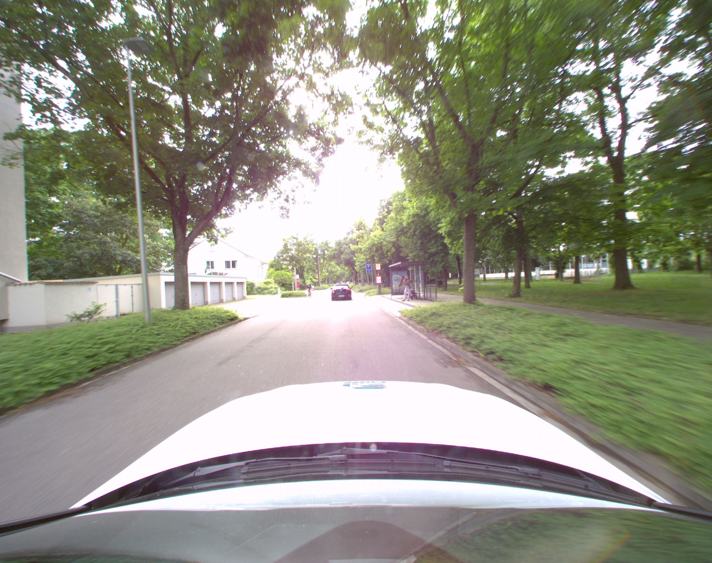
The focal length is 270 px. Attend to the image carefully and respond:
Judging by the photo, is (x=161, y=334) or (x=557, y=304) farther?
(x=557, y=304)

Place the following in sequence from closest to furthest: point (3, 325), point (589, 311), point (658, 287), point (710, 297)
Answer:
point (589, 311), point (710, 297), point (3, 325), point (658, 287)

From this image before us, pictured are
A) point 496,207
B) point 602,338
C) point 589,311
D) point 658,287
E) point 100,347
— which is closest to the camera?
point 602,338

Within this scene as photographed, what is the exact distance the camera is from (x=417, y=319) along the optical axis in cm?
907

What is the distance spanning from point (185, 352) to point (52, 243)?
26051mm

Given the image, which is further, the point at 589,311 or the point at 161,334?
the point at 589,311

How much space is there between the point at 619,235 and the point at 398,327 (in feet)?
39.3

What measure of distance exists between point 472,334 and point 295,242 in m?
31.8

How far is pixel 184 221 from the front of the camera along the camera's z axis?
10812 millimetres

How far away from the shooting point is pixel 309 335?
776cm

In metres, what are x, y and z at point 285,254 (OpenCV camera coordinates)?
(-9.80, -3.28, 34.43)

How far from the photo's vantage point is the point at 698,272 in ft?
87.2

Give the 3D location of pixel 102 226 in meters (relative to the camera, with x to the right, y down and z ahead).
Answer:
(-22.22, -4.54, 22.85)

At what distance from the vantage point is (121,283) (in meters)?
16.2

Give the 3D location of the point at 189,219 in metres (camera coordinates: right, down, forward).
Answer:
(-7.85, -2.72, 12.19)

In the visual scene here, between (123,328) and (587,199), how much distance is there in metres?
15.4

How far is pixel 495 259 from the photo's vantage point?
1898 cm

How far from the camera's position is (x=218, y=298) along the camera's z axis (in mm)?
24527

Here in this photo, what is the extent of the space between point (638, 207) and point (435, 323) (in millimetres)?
5027

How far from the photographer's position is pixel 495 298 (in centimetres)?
1375

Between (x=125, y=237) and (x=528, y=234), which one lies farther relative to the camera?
(x=125, y=237)

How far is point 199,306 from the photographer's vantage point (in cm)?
1220

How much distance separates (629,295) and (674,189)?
7.82 metres
